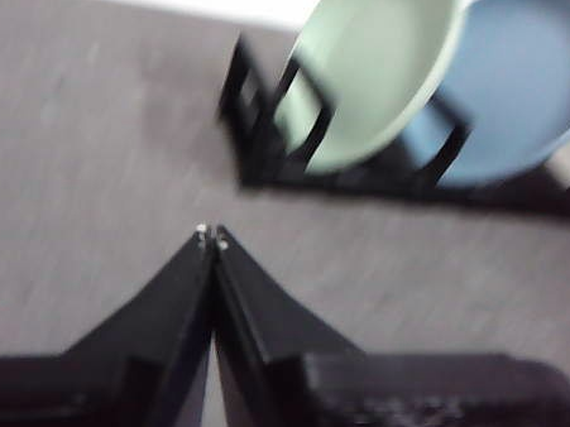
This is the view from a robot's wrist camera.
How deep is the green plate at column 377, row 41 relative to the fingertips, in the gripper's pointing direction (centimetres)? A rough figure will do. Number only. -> 36
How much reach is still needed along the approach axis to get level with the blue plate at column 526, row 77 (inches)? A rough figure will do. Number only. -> 14
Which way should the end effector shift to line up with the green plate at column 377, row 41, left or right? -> right
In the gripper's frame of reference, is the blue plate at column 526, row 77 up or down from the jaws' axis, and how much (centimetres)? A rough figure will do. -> 6 down
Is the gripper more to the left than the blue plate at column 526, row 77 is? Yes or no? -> Yes.
